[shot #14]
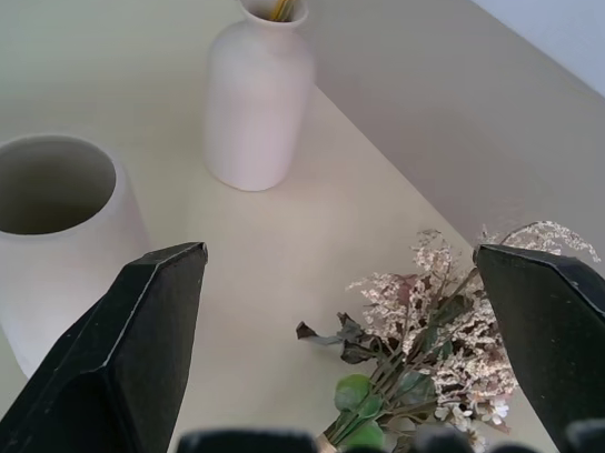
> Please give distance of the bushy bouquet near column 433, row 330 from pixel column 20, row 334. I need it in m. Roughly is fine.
0.21 metres
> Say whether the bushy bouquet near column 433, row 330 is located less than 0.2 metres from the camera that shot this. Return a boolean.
false
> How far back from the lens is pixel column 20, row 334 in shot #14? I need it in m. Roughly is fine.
0.19 metres
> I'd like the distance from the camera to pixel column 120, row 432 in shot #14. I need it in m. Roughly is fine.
0.06 metres
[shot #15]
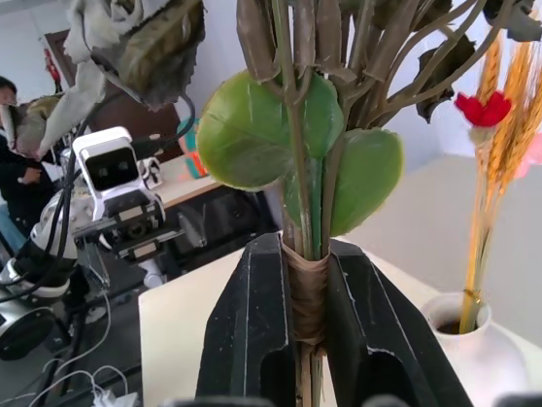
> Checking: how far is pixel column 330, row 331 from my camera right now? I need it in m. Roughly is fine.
0.08 metres
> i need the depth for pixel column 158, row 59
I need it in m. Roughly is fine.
0.08 metres
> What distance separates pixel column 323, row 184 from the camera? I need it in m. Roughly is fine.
0.07 metres
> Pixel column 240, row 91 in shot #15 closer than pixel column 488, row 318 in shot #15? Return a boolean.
true
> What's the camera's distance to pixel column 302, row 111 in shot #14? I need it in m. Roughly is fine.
0.32 metres
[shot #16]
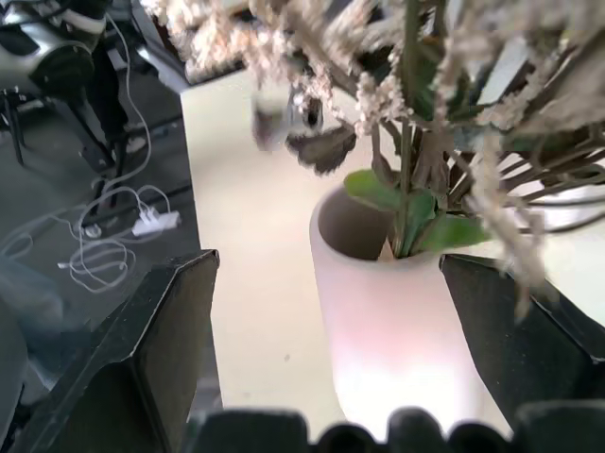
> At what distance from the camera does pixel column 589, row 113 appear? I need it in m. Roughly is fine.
0.08 metres
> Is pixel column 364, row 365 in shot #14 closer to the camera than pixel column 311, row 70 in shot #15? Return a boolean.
false
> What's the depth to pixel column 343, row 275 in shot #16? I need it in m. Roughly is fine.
0.15 metres
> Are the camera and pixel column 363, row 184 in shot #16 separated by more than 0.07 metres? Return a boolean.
true
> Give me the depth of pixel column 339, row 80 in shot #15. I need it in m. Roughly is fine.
0.07 metres
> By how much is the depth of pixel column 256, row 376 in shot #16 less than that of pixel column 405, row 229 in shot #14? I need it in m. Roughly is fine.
0.13 metres
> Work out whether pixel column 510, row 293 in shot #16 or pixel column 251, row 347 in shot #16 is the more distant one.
pixel column 251, row 347 in shot #16
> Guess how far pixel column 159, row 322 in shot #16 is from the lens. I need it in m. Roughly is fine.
0.06 metres
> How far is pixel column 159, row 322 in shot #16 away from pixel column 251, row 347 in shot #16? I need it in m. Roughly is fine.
0.22 metres
